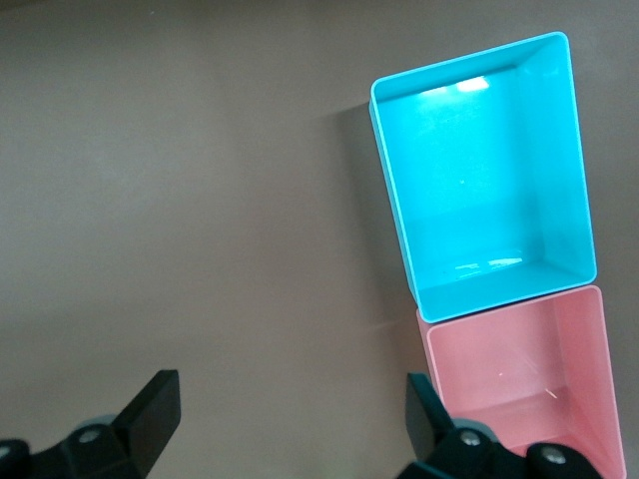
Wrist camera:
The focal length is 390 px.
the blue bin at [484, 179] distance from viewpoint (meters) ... 0.58
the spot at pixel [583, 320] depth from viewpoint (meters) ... 0.57
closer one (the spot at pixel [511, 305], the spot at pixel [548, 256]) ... spot at pixel [511, 305]
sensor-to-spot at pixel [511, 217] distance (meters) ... 0.59
